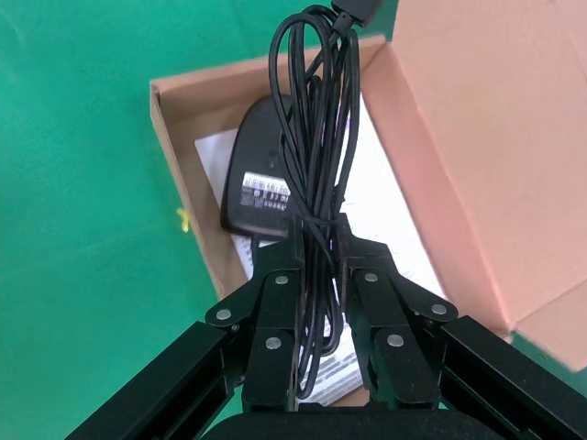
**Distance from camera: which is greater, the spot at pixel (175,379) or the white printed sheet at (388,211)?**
The white printed sheet at (388,211).

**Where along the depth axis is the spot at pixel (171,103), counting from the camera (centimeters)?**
25.6 cm.

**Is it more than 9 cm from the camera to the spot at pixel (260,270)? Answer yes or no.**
Yes.

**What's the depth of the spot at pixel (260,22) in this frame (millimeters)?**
327 mm.

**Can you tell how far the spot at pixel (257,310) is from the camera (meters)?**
0.106 m.

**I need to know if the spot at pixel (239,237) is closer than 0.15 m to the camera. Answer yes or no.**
No.

